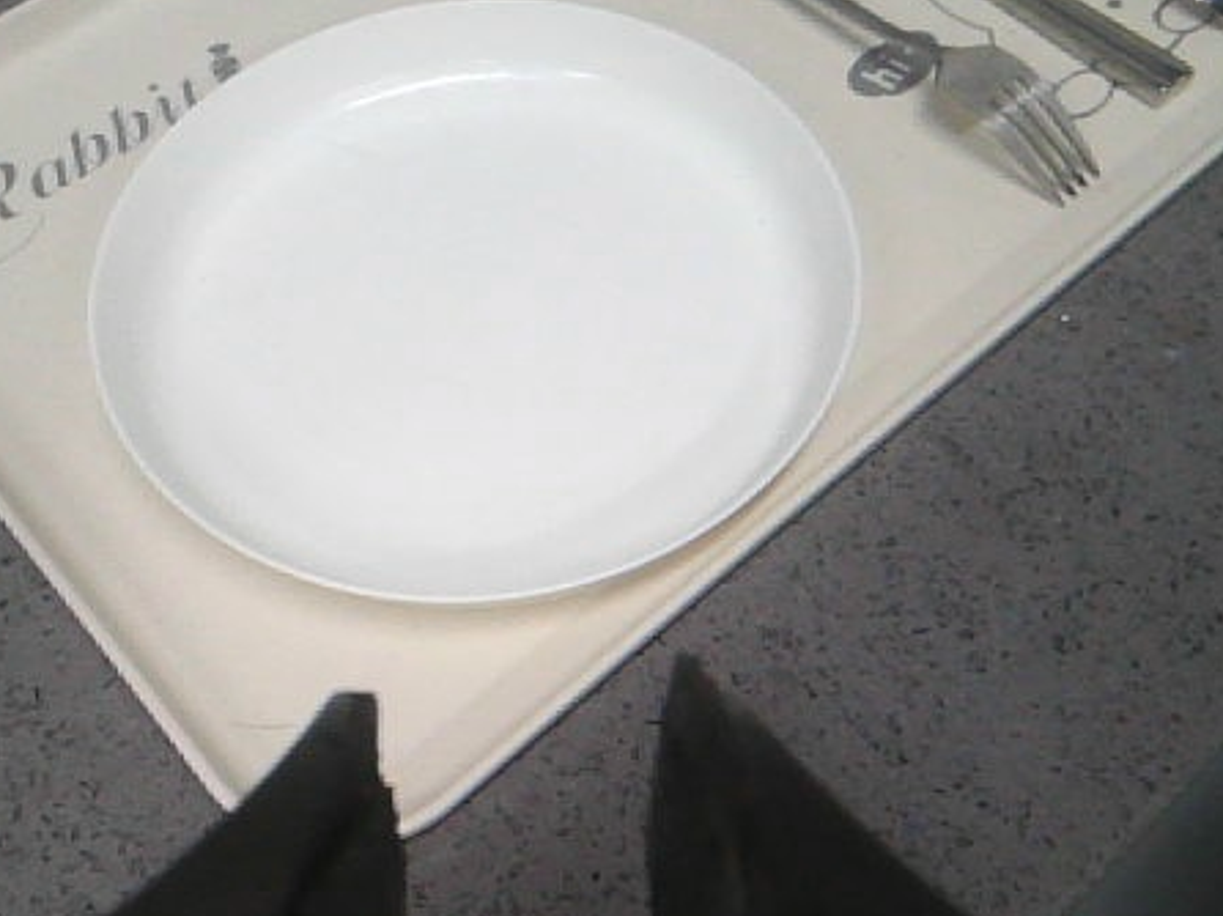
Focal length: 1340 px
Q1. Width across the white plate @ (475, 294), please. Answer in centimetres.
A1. Approximately 18.2 cm

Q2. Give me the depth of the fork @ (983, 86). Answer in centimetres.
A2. Approximately 35.0 cm

